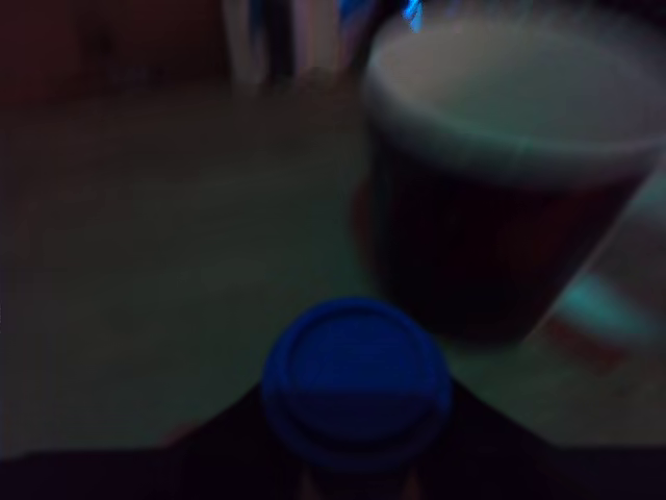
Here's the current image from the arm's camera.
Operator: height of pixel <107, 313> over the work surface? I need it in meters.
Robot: Its height is 0.000 m.
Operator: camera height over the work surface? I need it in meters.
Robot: It's 0.140 m up.
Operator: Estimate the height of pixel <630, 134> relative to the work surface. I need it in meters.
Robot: It's 0.063 m up.
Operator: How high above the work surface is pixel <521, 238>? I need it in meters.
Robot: Its height is 0.057 m.
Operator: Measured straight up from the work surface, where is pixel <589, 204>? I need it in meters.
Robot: Its height is 0.068 m.
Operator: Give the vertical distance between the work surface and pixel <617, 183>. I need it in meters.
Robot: Its height is 0.073 m.
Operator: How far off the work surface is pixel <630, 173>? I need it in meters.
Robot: It's 0.075 m up.
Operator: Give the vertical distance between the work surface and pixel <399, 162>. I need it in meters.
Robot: Its height is 0.067 m.
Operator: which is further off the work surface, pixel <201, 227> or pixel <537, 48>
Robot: Pixel <537, 48> is higher.
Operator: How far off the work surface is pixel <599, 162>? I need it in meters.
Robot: It's 0.080 m up.
